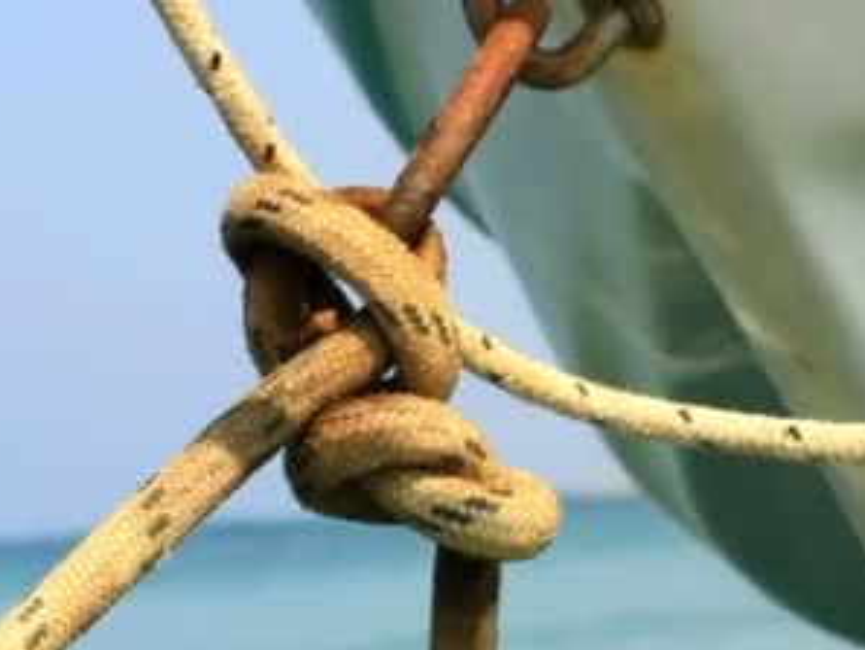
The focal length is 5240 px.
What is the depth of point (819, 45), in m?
1.219
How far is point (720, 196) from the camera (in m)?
1.270
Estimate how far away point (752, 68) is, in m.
1.225
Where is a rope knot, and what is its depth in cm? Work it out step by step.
Location: (400, 409)
Opposite edges: (260, 176), (487, 558)
Size in the image = √((487 − 260)² + (558 − 176)²) = 444 px
Physical size ≈ 9.2 cm
Depth = focal length × physical size / size in the image = 5240 × 9.2 / 444 = 108.6 cm
